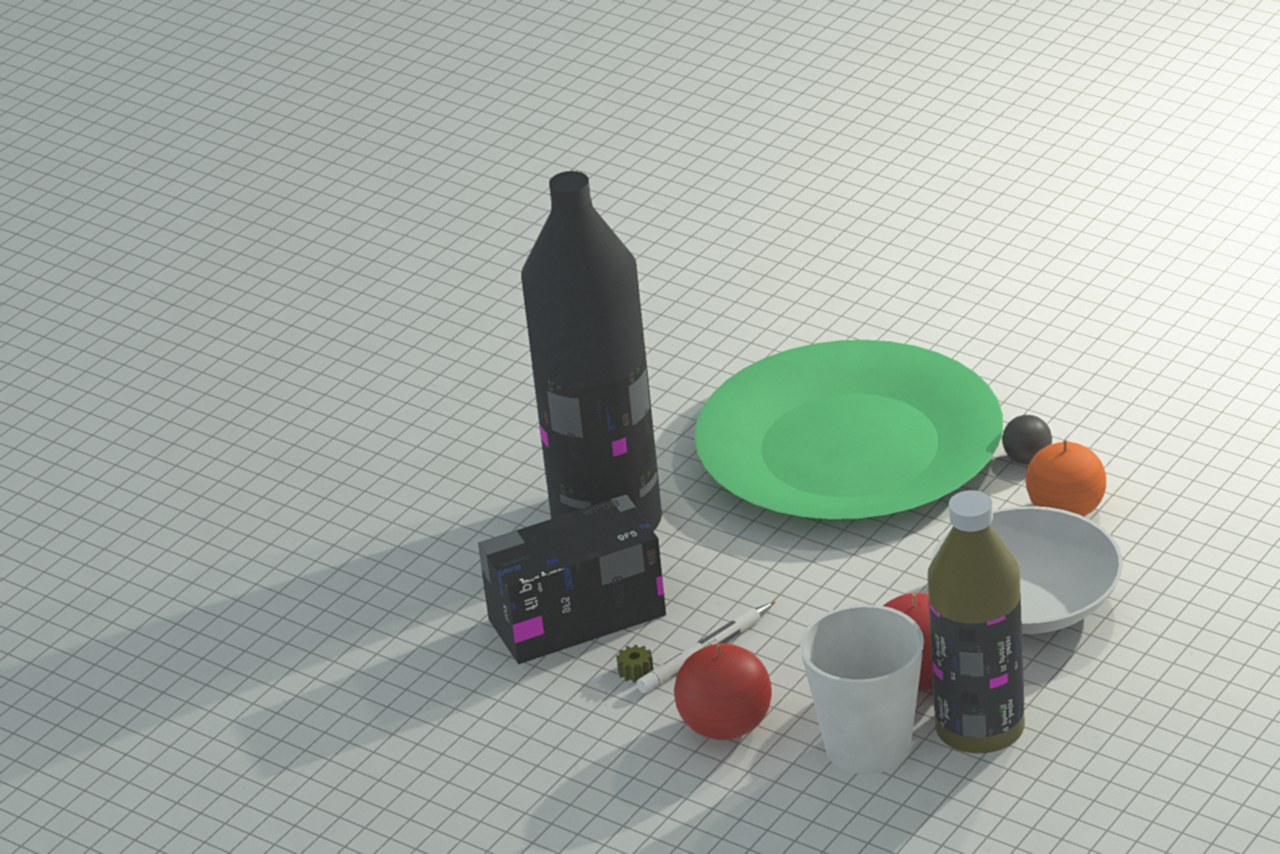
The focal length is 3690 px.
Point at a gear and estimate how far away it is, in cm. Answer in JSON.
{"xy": [634, 663], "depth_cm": 273.4}
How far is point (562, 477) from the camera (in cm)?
284.7
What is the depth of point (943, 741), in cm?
265.4
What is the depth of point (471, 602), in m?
2.836
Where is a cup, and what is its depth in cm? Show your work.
Location: (864, 684)
Edge pixels: (862, 605), (862, 773)
Apparent span = 773 - 605 = 168 px
Actual span ≈ 12.0 cm
Depth = focal length × actual span / apparent span = 3690 × 12.0 / 168 = 263.6 cm
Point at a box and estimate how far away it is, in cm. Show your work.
Location: (572, 579)
Edge pixels: (487, 607), (659, 549)
Apparent span = √((659 - 487)² + (607 - 549)²) = 182 px
Actual span ≈ 13.7 cm
Depth = focal length × actual span / apparent span = 3690 × 13.7 / 182 = 277.8 cm
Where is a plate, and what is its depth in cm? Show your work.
Location: (849, 429)
Edge pixels: (695, 435), (1002, 423)
Apparent span = √((1002 - 695)² + (435 - 423)²) = 307 px
Actual span ≈ 24.6 cm
Depth = focal length × actual span / apparent span = 3690 × 24.6 / 307 = 295.7 cm
